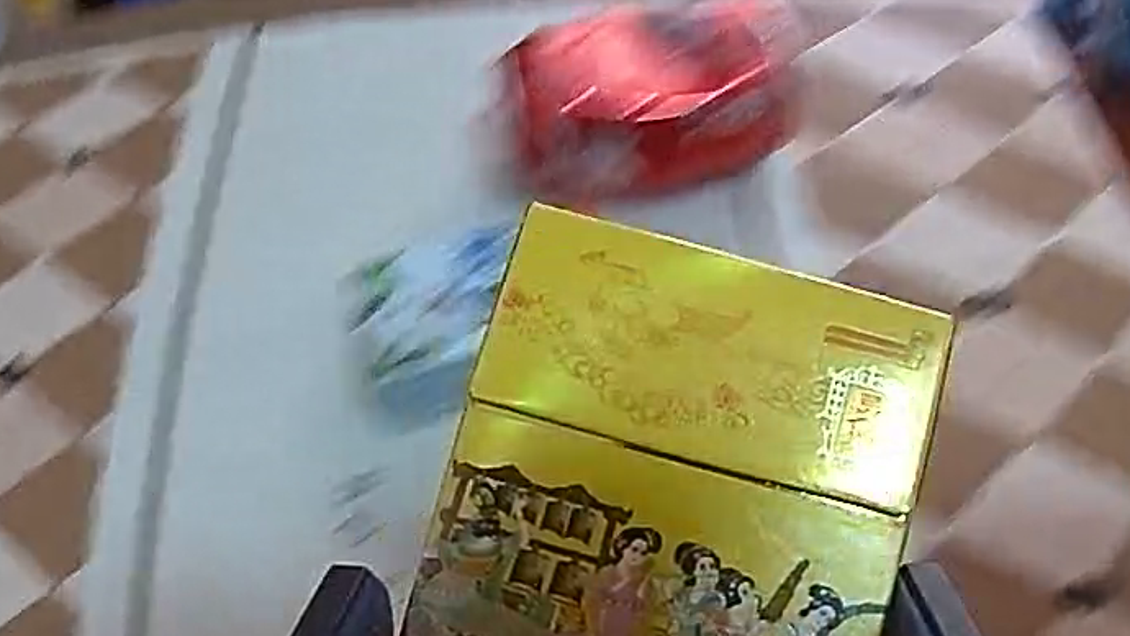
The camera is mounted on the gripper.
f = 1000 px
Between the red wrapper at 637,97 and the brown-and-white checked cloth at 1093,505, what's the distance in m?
0.214 meters

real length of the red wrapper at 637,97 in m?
0.105 meters

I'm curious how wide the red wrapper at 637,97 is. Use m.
0.073 meters

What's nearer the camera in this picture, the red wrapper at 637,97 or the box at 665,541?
the box

